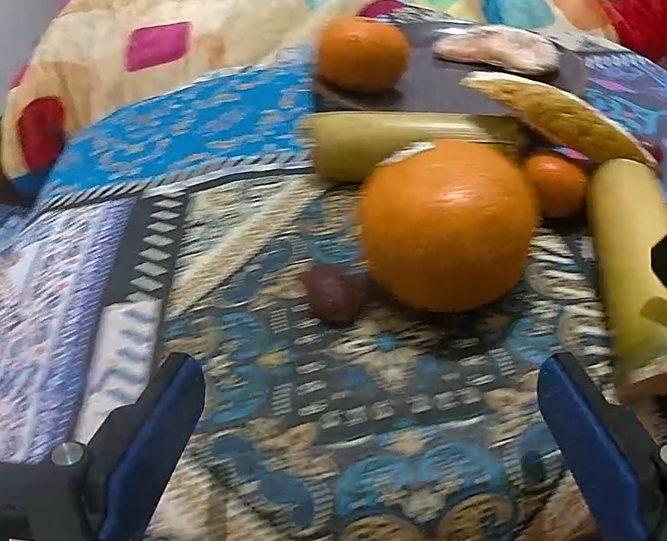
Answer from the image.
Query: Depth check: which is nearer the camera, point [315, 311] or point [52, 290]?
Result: point [315, 311]
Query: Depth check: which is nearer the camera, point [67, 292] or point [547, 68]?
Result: point [67, 292]
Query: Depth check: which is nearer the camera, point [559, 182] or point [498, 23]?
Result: point [559, 182]
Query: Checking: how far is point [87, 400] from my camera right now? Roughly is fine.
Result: approximately 16 centimetres
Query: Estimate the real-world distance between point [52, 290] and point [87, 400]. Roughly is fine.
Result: approximately 8 centimetres
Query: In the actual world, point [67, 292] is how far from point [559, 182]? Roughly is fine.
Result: approximately 24 centimetres
